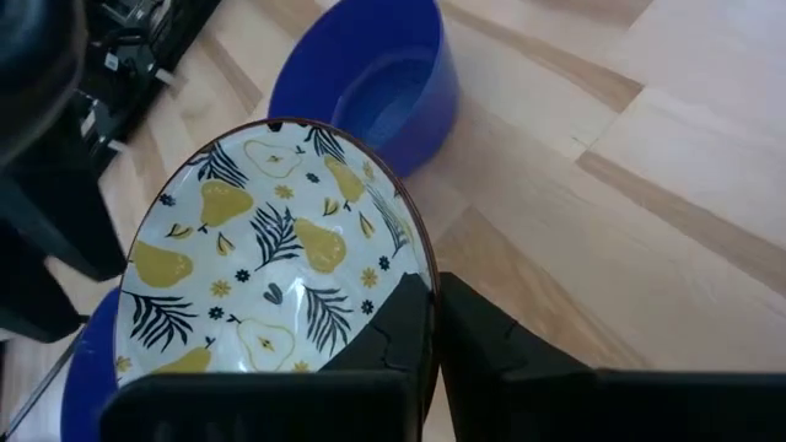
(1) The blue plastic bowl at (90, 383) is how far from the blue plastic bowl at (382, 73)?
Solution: 12.2 inches
